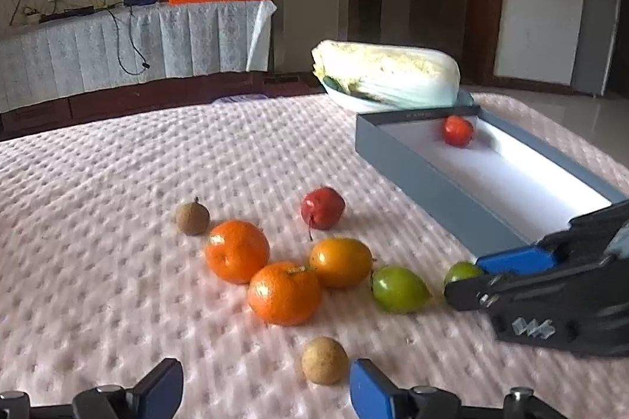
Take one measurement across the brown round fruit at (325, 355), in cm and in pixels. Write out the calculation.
Physical size ≈ 2.5 cm
Endpoints: (325, 336), (325, 385)
Size in the image = 385 - 336 = 49 px
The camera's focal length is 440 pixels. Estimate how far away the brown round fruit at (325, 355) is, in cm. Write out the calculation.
Depth = focal length × physical size / size in the image = 440 × 2.5 / 49 = 22.4 cm
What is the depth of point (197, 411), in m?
0.21
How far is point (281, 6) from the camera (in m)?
1.89
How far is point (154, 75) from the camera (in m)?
1.64
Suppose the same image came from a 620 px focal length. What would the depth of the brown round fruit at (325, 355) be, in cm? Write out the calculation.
Depth = focal length × physical size / size in the image = 620 × 2.5 / 49 = 31.6 cm
